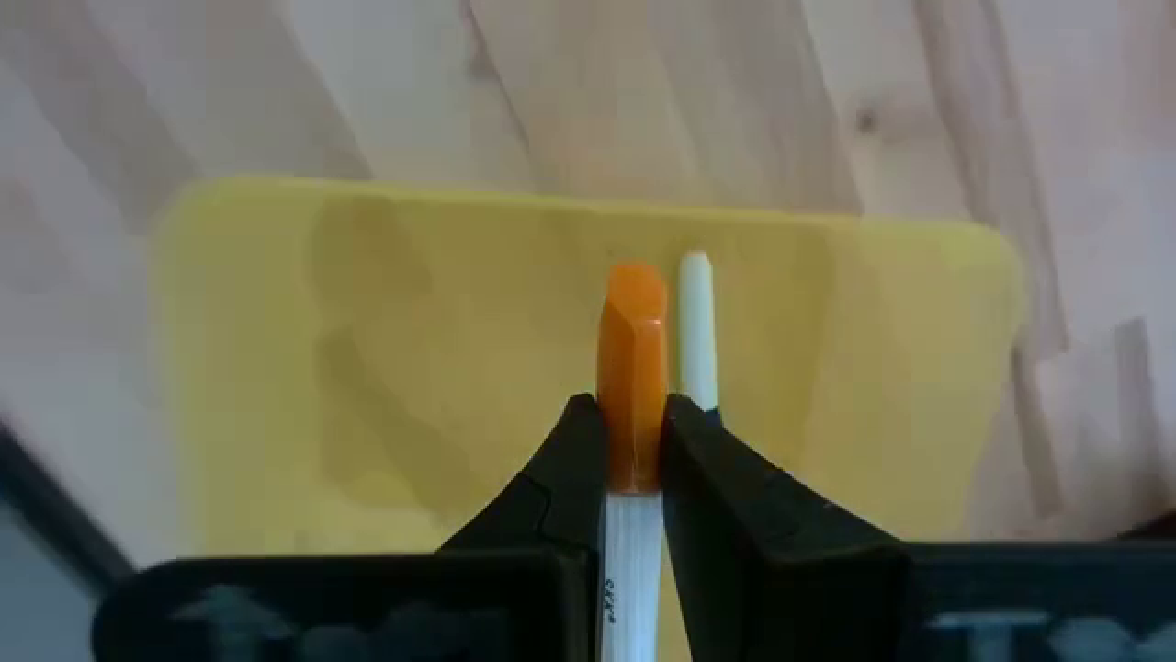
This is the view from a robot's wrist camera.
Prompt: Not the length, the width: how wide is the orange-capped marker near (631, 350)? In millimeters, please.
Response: 11 mm wide.

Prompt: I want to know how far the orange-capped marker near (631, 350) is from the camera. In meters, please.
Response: Around 0.092 m.

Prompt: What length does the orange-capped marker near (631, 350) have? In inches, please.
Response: Roughly 1.4 in at its longest.

